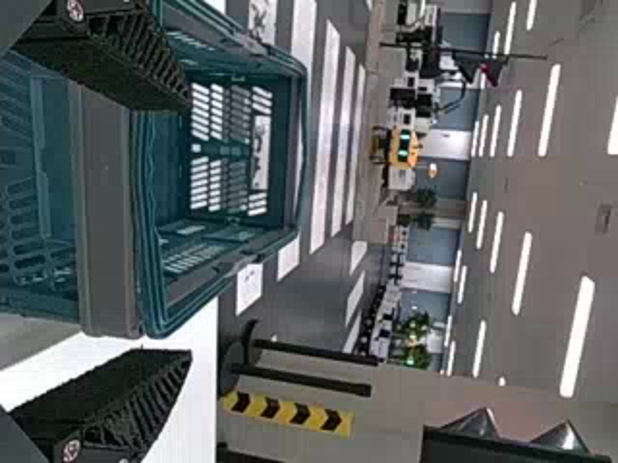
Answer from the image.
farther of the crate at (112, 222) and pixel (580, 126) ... Pixel (580, 126)
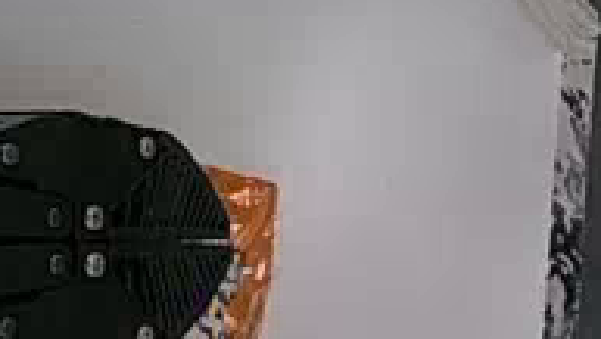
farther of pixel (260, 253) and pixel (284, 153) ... Pixel (284, 153)
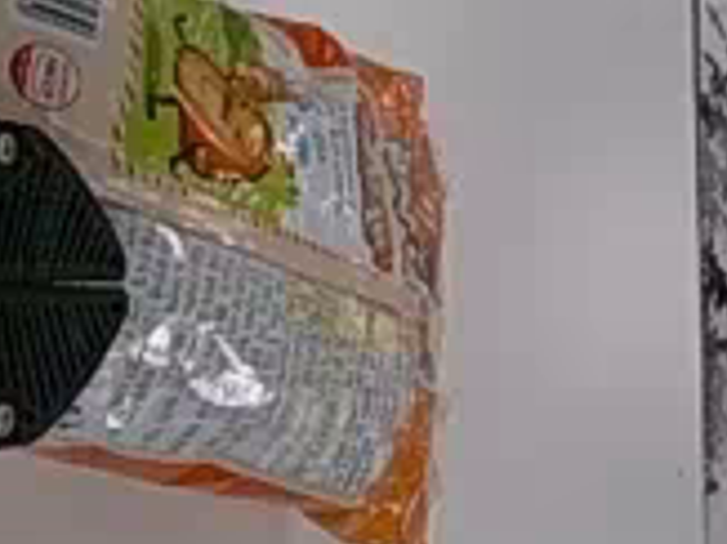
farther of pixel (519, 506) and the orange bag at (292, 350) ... Pixel (519, 506)
